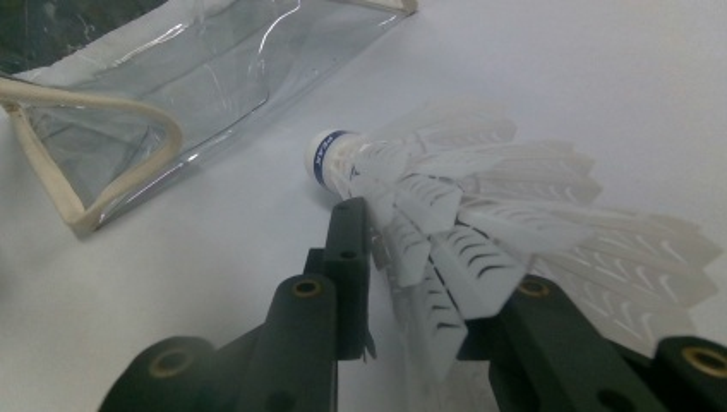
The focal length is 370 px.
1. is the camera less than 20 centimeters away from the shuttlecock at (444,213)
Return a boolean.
True
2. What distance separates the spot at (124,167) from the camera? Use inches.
That's 7.9 inches.
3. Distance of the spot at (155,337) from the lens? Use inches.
5.4 inches, roughly.
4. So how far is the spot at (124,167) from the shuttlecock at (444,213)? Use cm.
Close to 18.6 centimeters.
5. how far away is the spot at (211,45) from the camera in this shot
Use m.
Approximately 0.303 meters.
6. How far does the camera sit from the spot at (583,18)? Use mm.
Somewhere near 208 millimeters.
